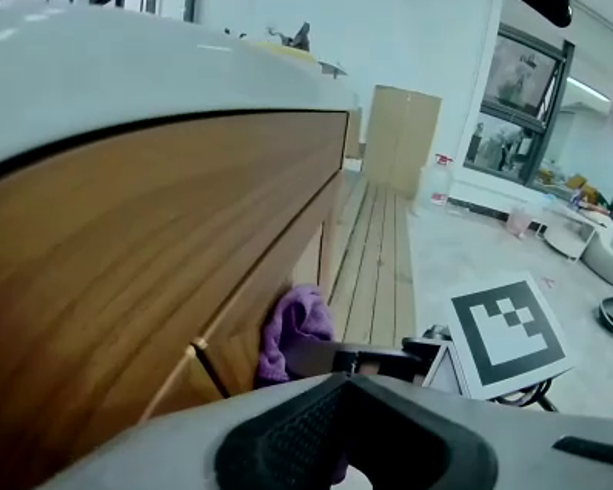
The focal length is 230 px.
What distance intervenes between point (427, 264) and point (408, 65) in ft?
5.88

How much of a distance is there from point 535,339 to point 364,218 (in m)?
1.45

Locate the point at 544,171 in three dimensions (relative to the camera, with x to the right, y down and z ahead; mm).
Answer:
(2679, -906, 1802)

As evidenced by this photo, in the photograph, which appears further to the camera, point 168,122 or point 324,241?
point 324,241

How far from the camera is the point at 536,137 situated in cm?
166.4

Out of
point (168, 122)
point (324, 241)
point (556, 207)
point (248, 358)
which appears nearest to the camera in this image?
point (168, 122)

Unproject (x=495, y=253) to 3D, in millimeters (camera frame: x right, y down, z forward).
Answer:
(1395, 49, 1394)

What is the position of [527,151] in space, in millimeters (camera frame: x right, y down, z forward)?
(2344, -1073, 1772)

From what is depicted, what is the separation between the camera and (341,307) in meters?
0.84

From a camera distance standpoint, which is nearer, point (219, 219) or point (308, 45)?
point (219, 219)

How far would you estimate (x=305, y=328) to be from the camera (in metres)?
0.18

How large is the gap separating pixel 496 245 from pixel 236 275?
206.8cm

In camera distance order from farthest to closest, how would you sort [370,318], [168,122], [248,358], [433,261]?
[433,261]
[370,318]
[248,358]
[168,122]

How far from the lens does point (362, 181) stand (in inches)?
74.15

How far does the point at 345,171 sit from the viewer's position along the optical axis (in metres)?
2.05

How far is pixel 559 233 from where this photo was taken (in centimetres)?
152.5

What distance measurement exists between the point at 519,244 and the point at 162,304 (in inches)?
95.16

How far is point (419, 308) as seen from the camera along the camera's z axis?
954 mm

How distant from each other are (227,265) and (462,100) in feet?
8.19

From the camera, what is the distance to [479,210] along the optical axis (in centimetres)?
199.0

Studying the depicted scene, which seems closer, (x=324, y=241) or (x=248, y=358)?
(x=248, y=358)

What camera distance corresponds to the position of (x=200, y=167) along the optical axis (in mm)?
73

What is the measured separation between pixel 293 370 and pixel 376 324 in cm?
71.1
